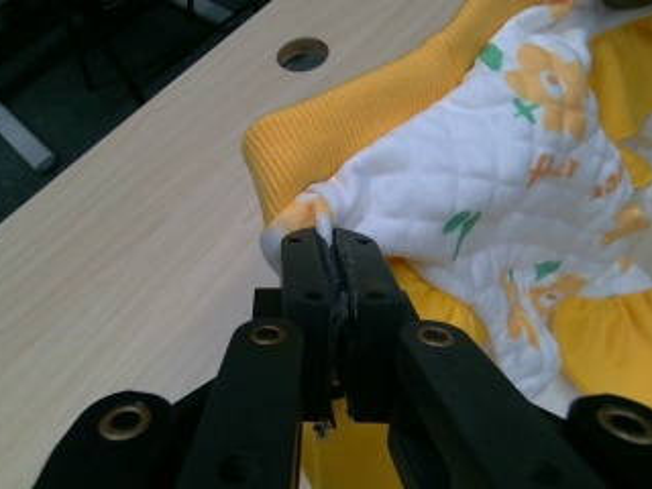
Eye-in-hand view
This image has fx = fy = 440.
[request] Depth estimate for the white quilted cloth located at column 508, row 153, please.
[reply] 10.8 cm
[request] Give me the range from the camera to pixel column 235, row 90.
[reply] 40.4 cm
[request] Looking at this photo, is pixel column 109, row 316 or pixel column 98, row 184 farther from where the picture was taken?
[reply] Pixel column 98, row 184
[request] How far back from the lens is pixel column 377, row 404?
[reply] 8.0 cm
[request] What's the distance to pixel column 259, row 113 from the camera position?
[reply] 38.8 cm
